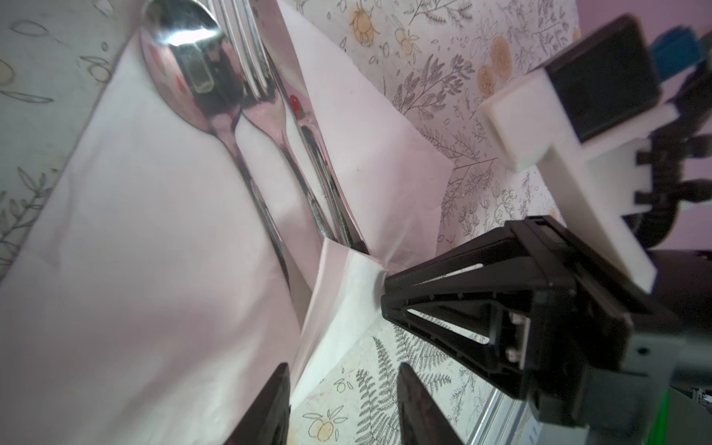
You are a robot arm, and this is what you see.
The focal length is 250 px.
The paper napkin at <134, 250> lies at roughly 9.9 cm from the camera.
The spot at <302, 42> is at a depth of 13.6 cm.
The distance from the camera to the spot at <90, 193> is 9.3 cm.
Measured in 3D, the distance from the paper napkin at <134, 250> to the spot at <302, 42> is 12.5 cm.
